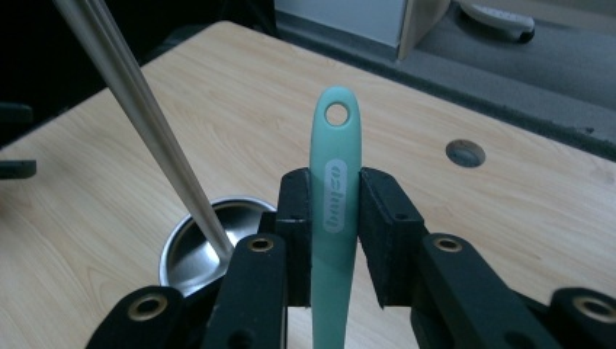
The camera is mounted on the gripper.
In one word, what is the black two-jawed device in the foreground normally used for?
Gripping
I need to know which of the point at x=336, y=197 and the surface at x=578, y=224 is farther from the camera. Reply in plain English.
For the point at x=336, y=197 versus the surface at x=578, y=224, the deeper object is the surface at x=578, y=224.
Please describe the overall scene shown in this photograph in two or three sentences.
A black robotic gripper holds a teal utensil handle upright above a table with a light wood-grain surface. To the left, a metal pole slants down towards a shiny, round metal container. Part of the surface beyond the table is grey, and the upper left of the view is dark.
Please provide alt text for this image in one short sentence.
A black gripper holds a teal handle over a light wood-grain table beside a metal container.
